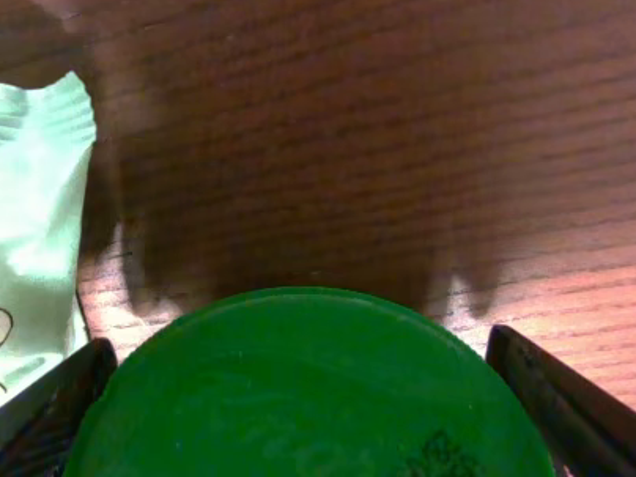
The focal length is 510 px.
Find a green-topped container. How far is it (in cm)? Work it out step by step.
Position in the image: (301, 381)
Edge pixels: (109, 382), (502, 382)
Apparent span = 502 − 109 = 393 px
Actual span ≈ 5.6 cm
Depth = focal length × actual span ÷ apparent span = 510 × 5.6 ÷ 393 = 7.3 cm
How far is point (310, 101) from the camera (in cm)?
8.2
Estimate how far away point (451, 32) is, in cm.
7.6
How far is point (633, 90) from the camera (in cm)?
7.9
